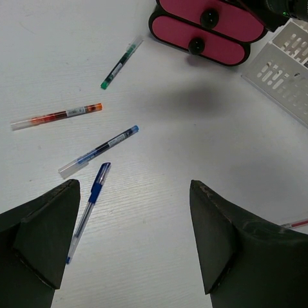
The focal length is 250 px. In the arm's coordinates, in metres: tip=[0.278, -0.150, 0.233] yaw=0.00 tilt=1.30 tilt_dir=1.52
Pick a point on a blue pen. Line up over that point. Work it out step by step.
Blue pen: pixel (88, 210)
Where the gripper would land: (108, 232)
Gap right in the image ≈ -0.030 m
Gap up in the image ≈ 0.030 m
Image right, in the arm's axes = (cos(yaw), sin(yaw)) = (cos(0.00), sin(0.00)) = (1.000, 0.000)
Image up, in the arm's axes = (-sin(yaw), cos(yaw)) = (0.000, 1.000)
Move = gap right * image right + gap up * image up = -0.030 * (1.000, 0.000) + 0.030 * (0.000, 1.000) = (-0.030, 0.030) m
Target = tip + move = (0.278, -0.150) + (-0.030, 0.030) = (0.248, -0.120) m
Length of the move = sqrt((-0.030)^2 + 0.030^2) = 0.042 m
Lined up before moving (within 0.02 m)? 0.042 >= 0.02, so no
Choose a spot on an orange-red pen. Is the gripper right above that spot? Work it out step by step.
Orange-red pen: pixel (56, 117)
Where the gripper would land: (108, 232)
Gap right in the image ≈ -0.093 m
Gap up in the image ≈ 0.172 m
Image right, in the arm's axes = (cos(yaw), sin(yaw)) = (cos(0.00), sin(0.00)) = (1.000, 0.000)
Image up, in the arm's axes = (-sin(yaw), cos(yaw)) = (0.000, 1.000)
Move = gap right * image right + gap up * image up = -0.093 * (1.000, 0.000) + 0.172 * (0.000, 1.000) = (-0.093, 0.172) m
Target = tip + move = (0.278, -0.150) + (-0.093, 0.172) = (0.185, 0.022) m
Length of the move = sqrt((-0.093)^2 + 0.172^2) = 0.196 m
Lined up (within 0.02 m)? 0.196 >= 0.02, so no
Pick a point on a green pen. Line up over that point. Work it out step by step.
Green pen: pixel (122, 62)
Where the gripper would land: (108, 232)
Gap right in the image ≈ 0.005 m
Gap up in the image ≈ 0.295 m
Image right, in the arm's axes = (cos(yaw), sin(yaw)) = (cos(0.00), sin(0.00)) = (1.000, 0.000)
Image up, in the arm's axes = (-sin(yaw), cos(yaw)) = (0.000, 1.000)
Move = gap right * image right + gap up * image up = 0.005 * (1.000, 0.000) + 0.295 * (0.000, 1.000) = (0.005, 0.295) m
Target = tip + move = (0.278, -0.150) + (0.005, 0.295) = (0.283, 0.145) m
Length of the move = sqrt(0.005^2 + 0.295^2) = 0.295 m
Lined up before moving (within 0.02 m)? 0.295 >= 0.02, so no
